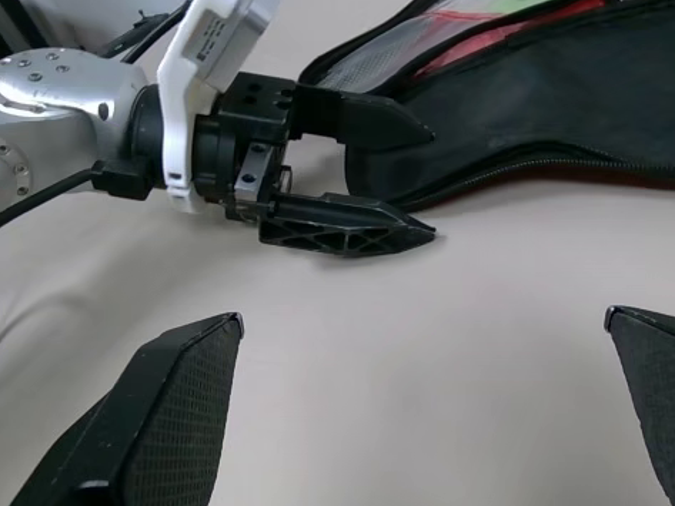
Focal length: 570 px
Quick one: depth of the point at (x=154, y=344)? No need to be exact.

8 centimeters

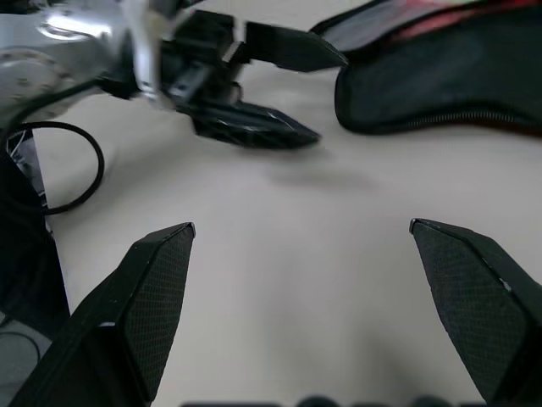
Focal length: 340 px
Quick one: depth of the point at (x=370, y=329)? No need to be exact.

14 centimeters

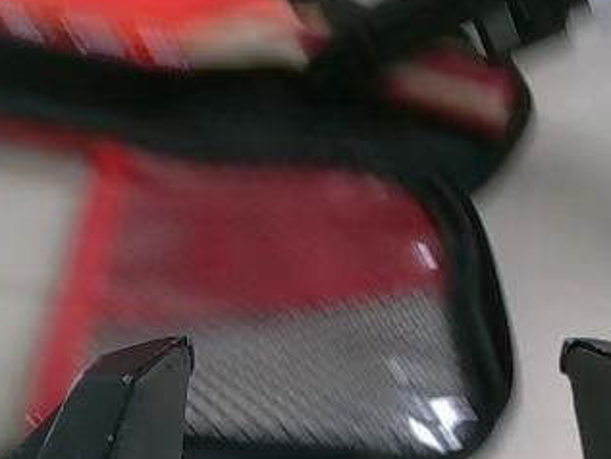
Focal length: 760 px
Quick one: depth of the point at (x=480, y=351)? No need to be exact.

20 centimeters

